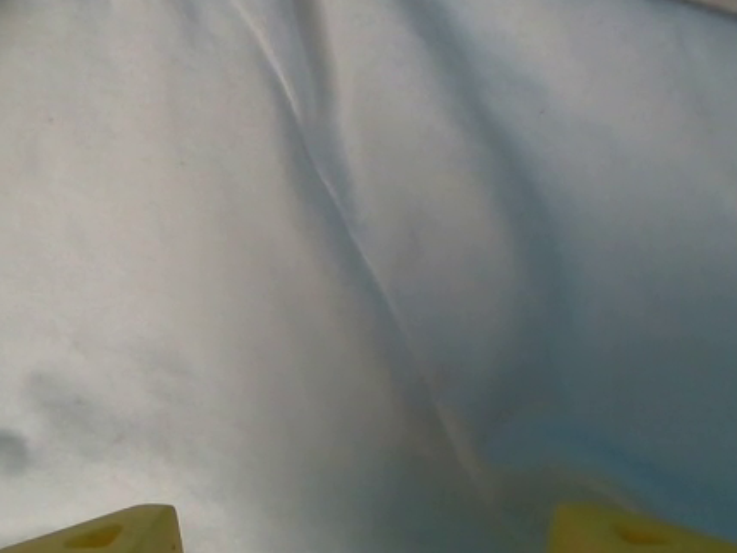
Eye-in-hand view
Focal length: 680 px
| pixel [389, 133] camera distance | 145 mm |
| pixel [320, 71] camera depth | 150 mm |
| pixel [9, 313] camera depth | 159 mm |
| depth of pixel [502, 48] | 142 mm |
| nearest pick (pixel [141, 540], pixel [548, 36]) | pixel [141, 540] |
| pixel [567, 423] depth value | 127 mm |
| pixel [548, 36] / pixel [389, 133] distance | 38 mm |
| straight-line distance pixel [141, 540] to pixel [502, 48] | 115 mm |
